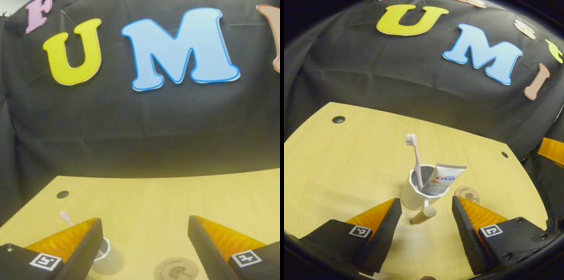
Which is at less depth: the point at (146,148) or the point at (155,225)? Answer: The point at (155,225) is closer.
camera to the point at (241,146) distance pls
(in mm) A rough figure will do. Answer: Looks like 518 mm.
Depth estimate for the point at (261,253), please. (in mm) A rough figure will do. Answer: Maybe 59 mm.
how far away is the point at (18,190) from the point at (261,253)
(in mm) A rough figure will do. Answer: 1180 mm or so.
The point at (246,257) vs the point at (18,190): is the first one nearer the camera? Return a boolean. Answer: true
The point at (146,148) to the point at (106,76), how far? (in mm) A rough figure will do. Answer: Somewhere around 352 mm.
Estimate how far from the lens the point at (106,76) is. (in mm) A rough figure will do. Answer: It's about 626 mm away.
